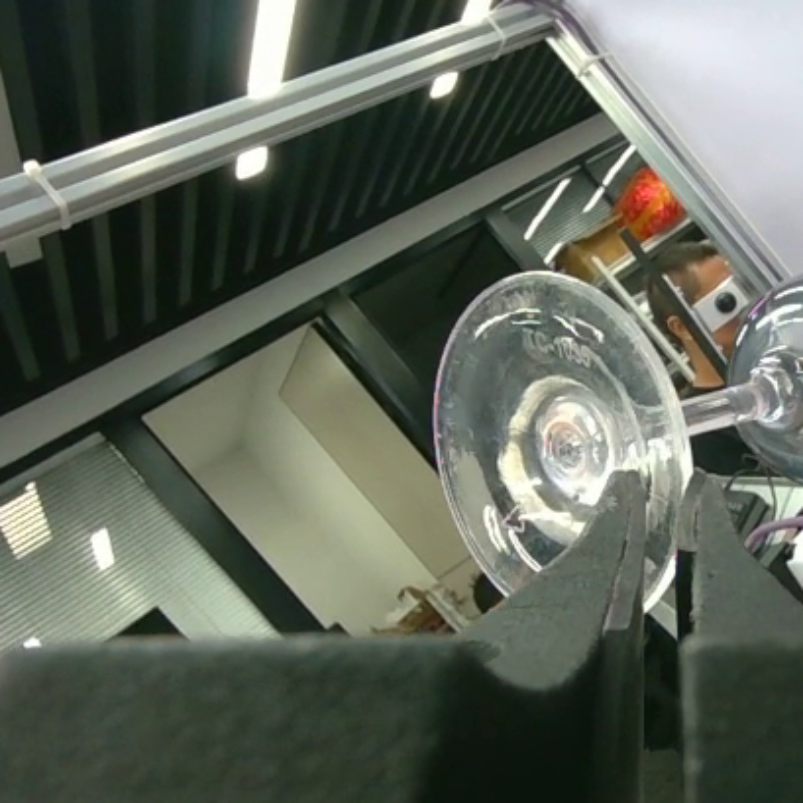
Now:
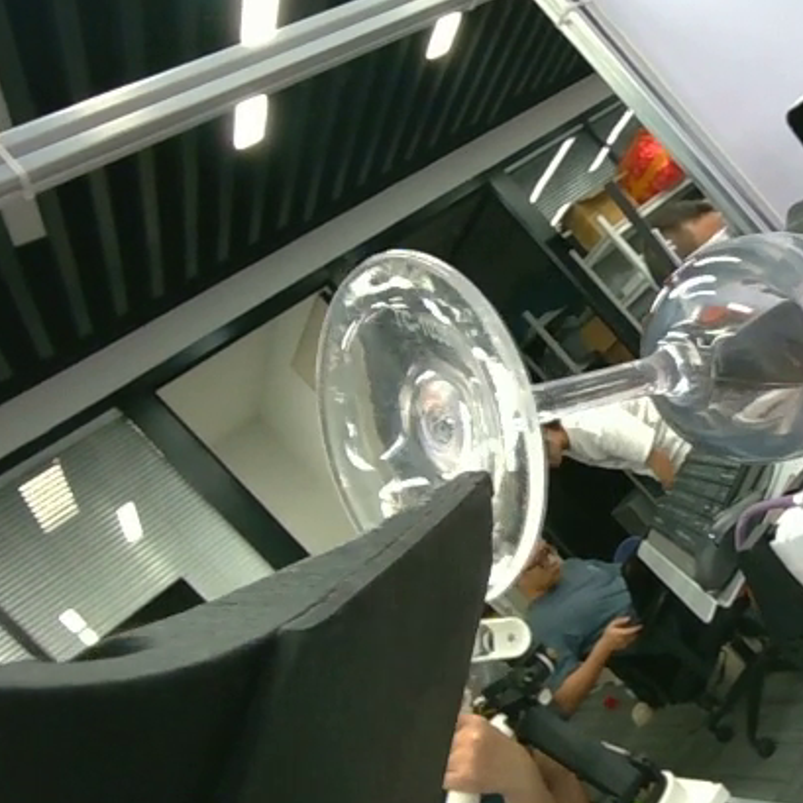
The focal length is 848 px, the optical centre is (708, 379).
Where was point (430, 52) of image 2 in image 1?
[434, 91]
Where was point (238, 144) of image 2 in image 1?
[240, 175]
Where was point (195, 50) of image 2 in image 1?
[203, 81]
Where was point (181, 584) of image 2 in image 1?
[155, 614]
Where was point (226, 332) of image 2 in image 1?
[216, 359]
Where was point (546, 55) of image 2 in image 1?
[548, 99]
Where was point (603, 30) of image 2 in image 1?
[621, 82]
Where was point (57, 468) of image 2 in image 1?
[33, 492]
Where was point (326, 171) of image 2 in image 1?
[325, 203]
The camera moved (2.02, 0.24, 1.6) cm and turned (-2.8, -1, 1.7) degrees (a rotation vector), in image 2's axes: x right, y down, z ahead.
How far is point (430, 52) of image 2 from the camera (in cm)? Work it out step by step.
Match in image 1: (434, 91)
Lens distortion: small
Without the rotation = (434, 91) rotated by (2.8, 1, -1.7) degrees = (436, 54)
Parallax in x = 436 - 430 = 6 px, too small to triangulate
Estimated depth ≈ 351.5 cm
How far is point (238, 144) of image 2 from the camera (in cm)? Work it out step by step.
Match in image 1: (240, 175)
Lens distortion: small
Without the rotation = (240, 175) rotated by (2.8, 1, -1.7) degrees = (247, 147)
Parallax in x = 247 - 238 = 9 px, too small to triangulate
Estimated depth ≈ 293.1 cm
